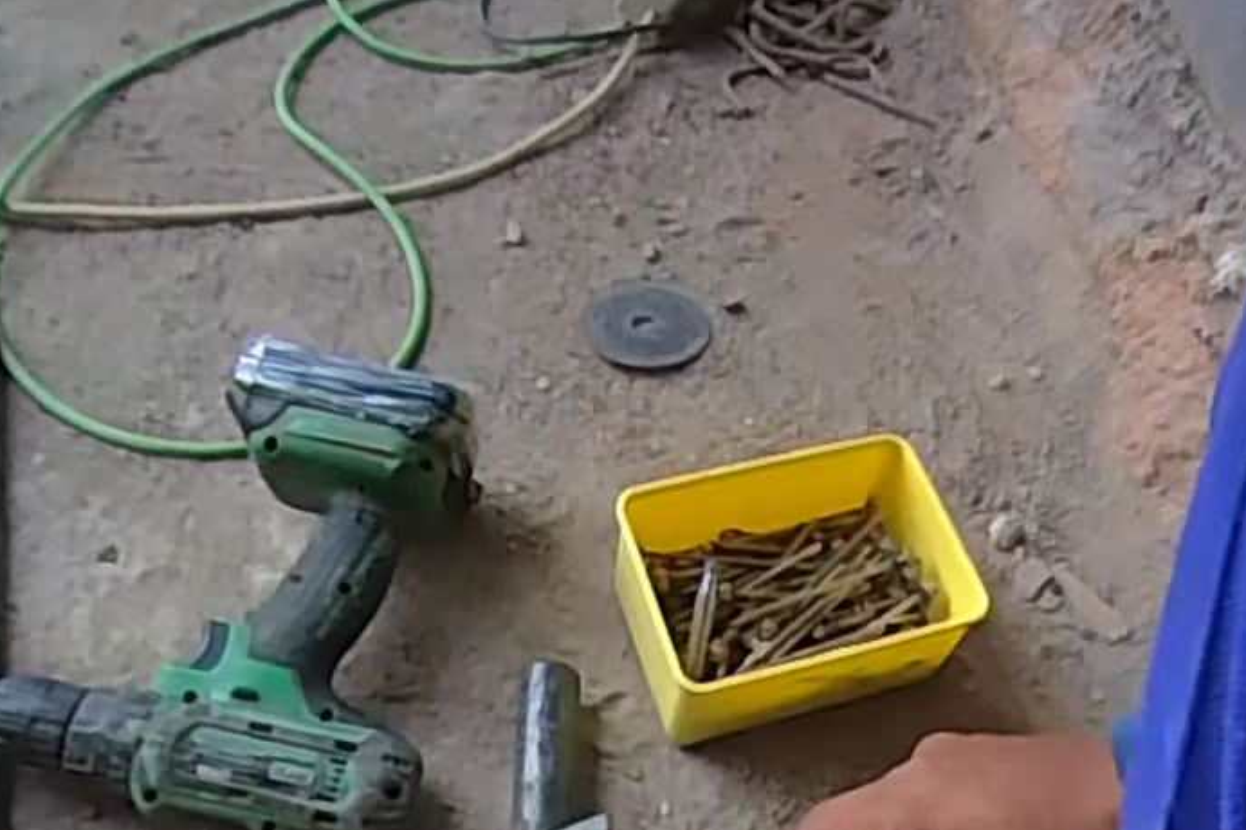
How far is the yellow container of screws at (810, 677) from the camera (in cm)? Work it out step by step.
Edges: (628, 634), (961, 538)
Real size ≈ 16.9 cm
Apparent size = √((961 - 628)² + (634 - 538)²) = 347 px
Focal length ≈ 1330 px
Distance = focal length · real size / apparent size = 1330 · 16.9 / 347 = 64.8 cm
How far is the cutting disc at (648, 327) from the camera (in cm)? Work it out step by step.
Edges: (584, 326), (712, 326)
Real size ≈ 7.8 cm
Apparent size = 712 - 584 = 128 px
Distance = focal length · real size / apparent size = 1330 · 7.8 / 128 = 81.0 cm
